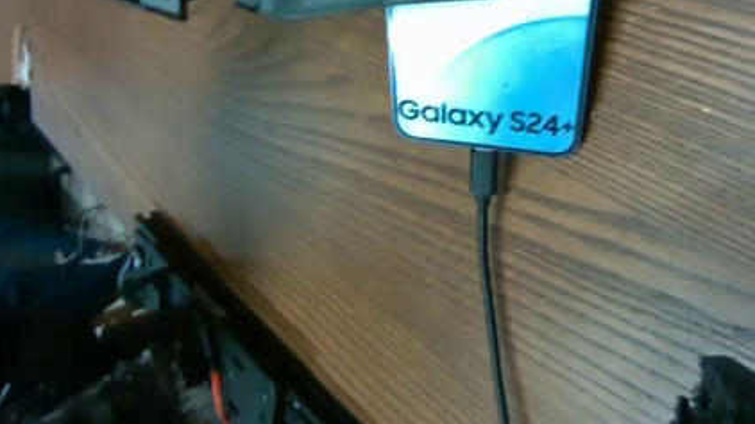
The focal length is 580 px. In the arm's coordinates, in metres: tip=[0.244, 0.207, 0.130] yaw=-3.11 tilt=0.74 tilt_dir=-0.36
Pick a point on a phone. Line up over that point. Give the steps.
Phone: pixel (492, 56)
Going straight down, the gripper lands at: (716, 219)
Gap right in the picture ≈ -0.074 m
Gap up in the picture ≈ 0.055 m
Picture right, in the arm's axes = (cos(yaw), sin(yaw)) = (cos(-3.11), sin(-3.11)) = (-1.000, -0.032)
Picture up, in the arm's axes = (-sin(yaw), cos(yaw)) = (0.032, -1.000)
Move = gap right · picture right + gap up · picture up = -0.074 · (-1.000, -0.032) + 0.055 · (0.032, -1.000) = (0.076, -0.053) m
New position = tip + move = (0.244, 0.207) + (0.076, -0.053) = (0.320, 0.154) m
Length of the move = √(0.076² + (-0.053)²) = 0.093 m
Lined up to begin with (within 0.02 m)? 0.093 ≥ 0.02, so no
